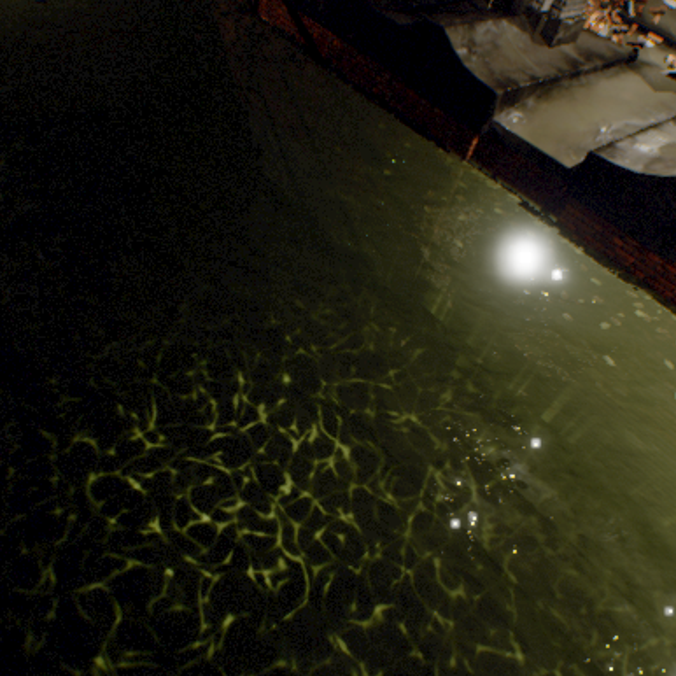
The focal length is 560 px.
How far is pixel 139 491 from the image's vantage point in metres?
8.80

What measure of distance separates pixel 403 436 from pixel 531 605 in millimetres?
3526

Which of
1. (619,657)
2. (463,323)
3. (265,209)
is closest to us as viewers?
(619,657)

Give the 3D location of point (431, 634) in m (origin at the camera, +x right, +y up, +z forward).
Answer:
(1.46, -4.64, 8.31)

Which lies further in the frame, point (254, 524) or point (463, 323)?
point (463, 323)

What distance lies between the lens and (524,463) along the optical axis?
33.6ft

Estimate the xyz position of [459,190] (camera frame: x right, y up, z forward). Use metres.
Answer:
(2.07, 2.48, 10.40)

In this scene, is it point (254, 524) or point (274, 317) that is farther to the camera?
point (274, 317)

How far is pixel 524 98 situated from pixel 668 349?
447 centimetres

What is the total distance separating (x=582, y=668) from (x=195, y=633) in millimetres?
5942

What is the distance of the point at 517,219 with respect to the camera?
9.79m

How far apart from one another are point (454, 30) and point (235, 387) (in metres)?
6.85

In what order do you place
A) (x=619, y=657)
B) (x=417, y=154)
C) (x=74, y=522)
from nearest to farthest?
(x=74, y=522) < (x=619, y=657) < (x=417, y=154)

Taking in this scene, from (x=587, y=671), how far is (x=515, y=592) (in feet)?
4.83

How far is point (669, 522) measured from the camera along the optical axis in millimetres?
9340

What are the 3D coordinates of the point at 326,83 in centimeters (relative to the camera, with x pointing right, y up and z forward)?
(-26, 447, 1082)

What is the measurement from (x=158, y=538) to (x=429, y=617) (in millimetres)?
4480

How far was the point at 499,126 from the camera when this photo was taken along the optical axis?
9399mm

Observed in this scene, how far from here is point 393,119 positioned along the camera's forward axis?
35.1 feet

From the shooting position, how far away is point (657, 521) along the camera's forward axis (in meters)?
9.46

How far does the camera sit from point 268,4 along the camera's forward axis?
11.9 metres

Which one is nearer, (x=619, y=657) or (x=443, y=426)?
(x=619, y=657)

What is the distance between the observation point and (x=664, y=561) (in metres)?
9.24
